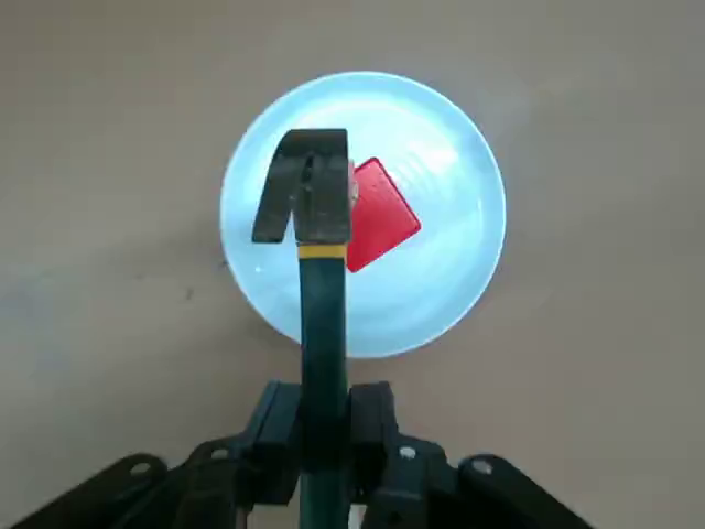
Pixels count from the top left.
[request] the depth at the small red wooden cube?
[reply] 25cm
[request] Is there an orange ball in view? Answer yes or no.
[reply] no
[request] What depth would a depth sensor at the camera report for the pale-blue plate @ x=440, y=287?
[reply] 30cm
